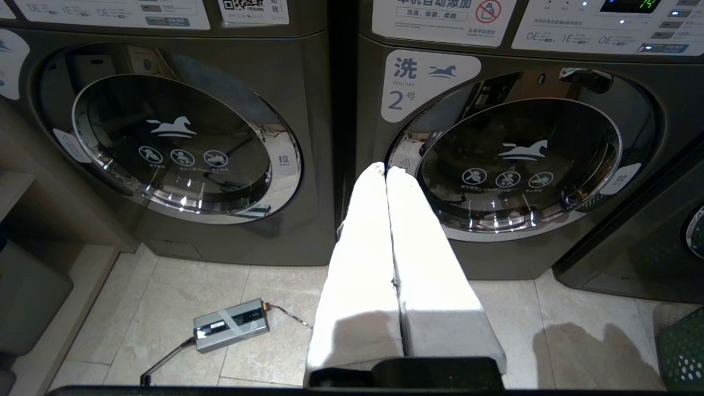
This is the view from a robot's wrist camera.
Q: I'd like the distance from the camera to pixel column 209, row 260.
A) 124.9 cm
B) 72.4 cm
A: A)
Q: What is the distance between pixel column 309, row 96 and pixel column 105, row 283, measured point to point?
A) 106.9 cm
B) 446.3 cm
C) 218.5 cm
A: A)
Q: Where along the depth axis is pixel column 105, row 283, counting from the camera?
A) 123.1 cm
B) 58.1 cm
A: A)
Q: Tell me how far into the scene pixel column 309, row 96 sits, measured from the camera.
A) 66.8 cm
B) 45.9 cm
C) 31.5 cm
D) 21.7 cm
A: A)
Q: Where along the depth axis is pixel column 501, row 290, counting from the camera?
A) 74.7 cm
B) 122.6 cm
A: B)
